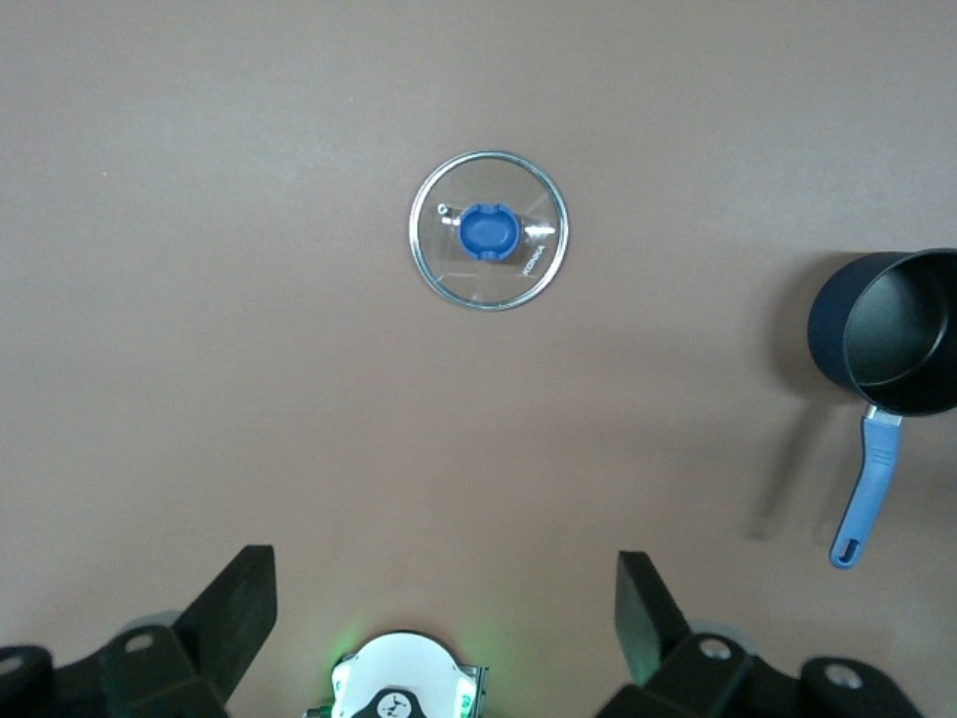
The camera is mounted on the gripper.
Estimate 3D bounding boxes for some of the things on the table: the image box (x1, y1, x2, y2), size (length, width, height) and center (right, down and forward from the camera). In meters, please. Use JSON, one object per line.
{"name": "glass pot lid", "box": [410, 151, 568, 311], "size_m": [0.168, 0.167, 0.062], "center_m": [0.011, -0.134, 0.610]}

